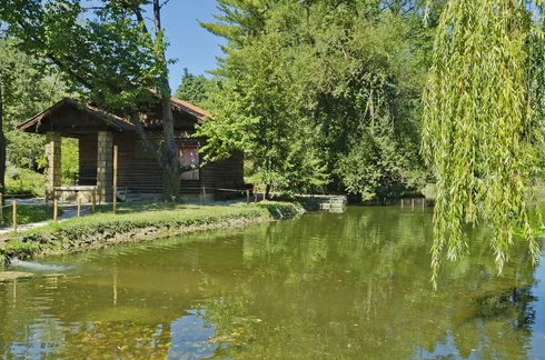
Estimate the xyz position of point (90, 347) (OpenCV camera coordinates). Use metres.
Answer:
(-2.45, 2.25, 6.04)

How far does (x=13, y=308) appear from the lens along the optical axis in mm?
7548

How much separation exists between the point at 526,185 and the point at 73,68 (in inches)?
694

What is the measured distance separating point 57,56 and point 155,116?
7.16m

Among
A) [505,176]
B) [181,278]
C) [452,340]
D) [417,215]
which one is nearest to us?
[505,176]

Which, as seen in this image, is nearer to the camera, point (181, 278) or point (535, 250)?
point (535, 250)

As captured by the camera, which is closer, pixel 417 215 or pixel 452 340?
pixel 452 340

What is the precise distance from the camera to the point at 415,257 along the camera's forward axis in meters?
13.4

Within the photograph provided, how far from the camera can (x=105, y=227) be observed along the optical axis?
14.1 m

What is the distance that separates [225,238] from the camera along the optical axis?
1622 cm

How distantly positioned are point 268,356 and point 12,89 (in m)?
19.7

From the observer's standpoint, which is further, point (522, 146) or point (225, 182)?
point (225, 182)

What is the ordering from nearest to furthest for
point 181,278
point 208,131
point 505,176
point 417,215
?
point 505,176 < point 181,278 < point 208,131 < point 417,215

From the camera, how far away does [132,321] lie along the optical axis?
23.5 feet

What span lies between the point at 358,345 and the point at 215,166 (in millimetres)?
19950

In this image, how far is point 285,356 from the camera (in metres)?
6.03

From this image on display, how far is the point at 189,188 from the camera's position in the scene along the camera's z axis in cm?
2480

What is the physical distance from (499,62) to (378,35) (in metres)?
23.9

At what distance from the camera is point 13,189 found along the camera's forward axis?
2484 centimetres

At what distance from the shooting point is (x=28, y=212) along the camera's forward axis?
15036mm

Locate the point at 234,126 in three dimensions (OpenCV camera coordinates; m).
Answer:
(-1.70, -2.37, 20.11)

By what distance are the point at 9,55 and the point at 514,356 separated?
137 ft

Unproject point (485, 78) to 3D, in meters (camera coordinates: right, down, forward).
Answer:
(2.62, -1.25, 5.77)
